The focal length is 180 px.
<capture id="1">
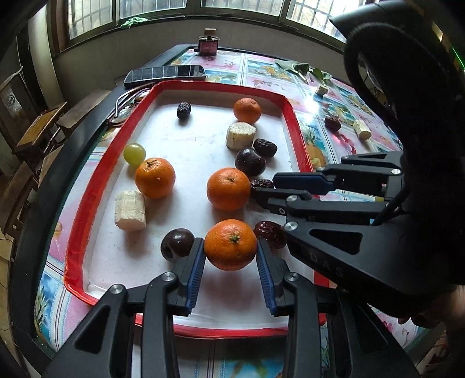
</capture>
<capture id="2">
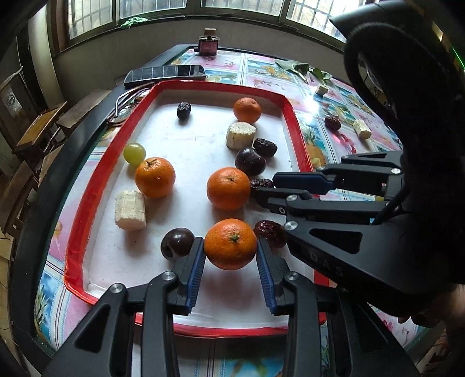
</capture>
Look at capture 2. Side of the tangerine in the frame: left.
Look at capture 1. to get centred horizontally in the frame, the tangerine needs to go right.
